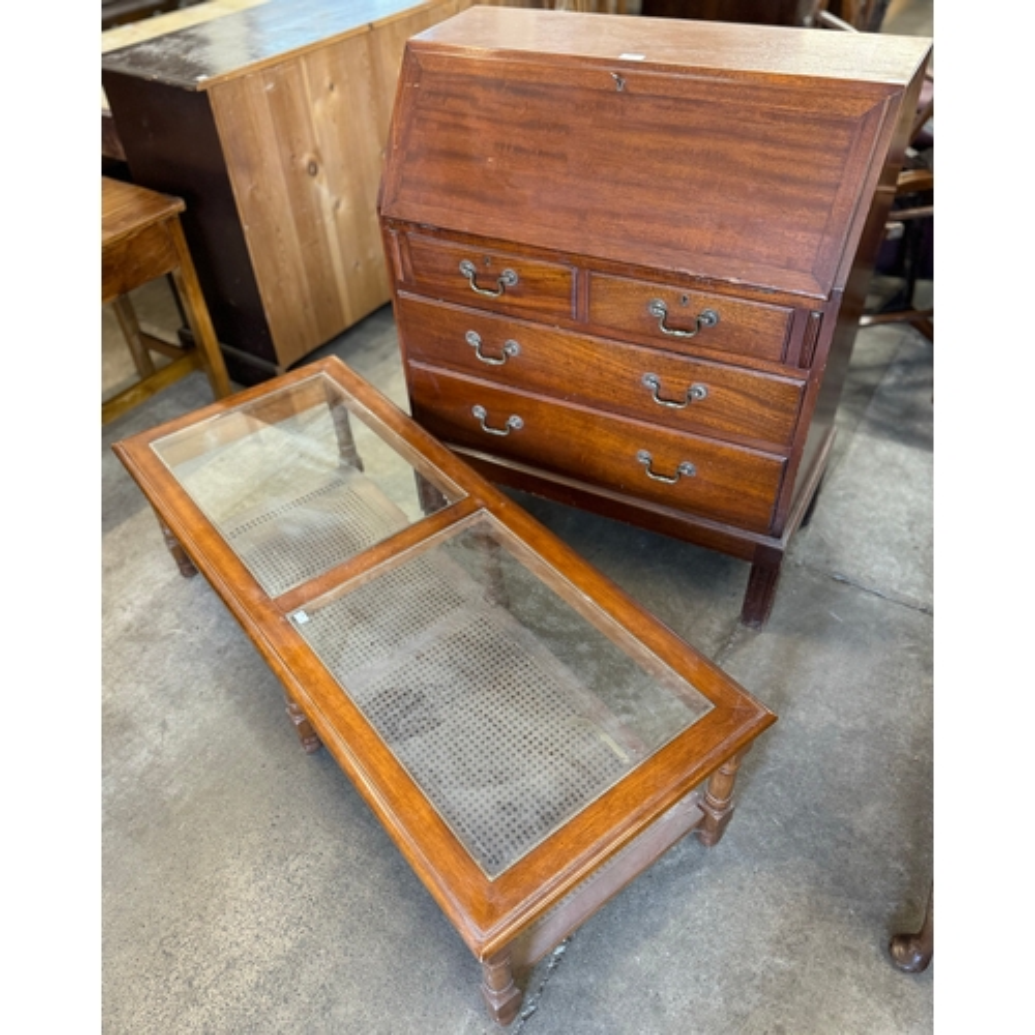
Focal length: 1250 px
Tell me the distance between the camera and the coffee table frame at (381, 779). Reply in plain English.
5.6 ft or so.
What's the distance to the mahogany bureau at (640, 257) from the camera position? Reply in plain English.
Roughly 6.5 ft.
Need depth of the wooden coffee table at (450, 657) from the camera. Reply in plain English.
Around 6.5 ft.
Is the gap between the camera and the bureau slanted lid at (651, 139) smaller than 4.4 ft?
nope
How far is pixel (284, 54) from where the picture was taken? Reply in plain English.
Roughly 8.8 ft.
